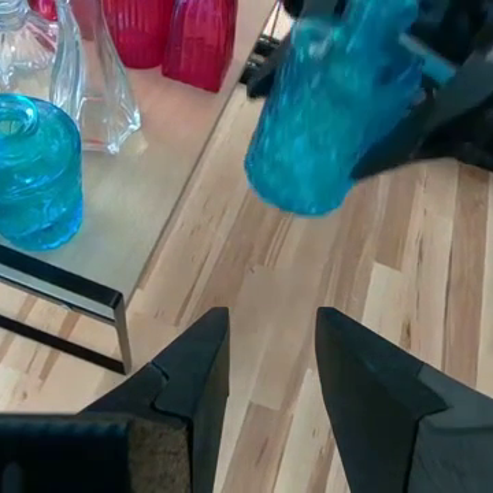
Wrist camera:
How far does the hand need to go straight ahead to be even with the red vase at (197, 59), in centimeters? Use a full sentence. To be level with the red vase at (197, 59), the gripper must still advance 29.6 centimeters.
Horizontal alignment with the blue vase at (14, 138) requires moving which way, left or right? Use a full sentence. Measured against the claw, the blue vase at (14, 138) lies left.
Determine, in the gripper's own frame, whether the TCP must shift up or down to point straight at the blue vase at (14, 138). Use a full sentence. In the gripper frame, pointing straight at the blue vase at (14, 138) requires the gripper to move up.
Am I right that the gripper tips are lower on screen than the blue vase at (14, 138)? Yes.
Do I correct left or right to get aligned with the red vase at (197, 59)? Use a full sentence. Measured against the claw, the red vase at (197, 59) lies left.
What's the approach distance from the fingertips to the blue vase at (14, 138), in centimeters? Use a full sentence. The along-axis distance from the fingertips to the blue vase at (14, 138) works out to 13.4 centimeters.
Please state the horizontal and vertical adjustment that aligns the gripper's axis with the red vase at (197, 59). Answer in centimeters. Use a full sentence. The alignment correction needed for the red vase at (197, 59) in the gripper's own frame is 4.4 centimeters left and 7.9 centimeters up.
